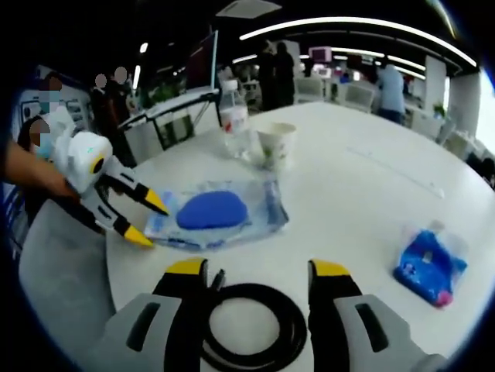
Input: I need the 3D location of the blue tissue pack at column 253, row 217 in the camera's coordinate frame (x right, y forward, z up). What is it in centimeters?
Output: (-0.1, 23.2, -4.1)
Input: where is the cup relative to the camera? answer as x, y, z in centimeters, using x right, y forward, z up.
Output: (3.9, 26.2, 8.8)
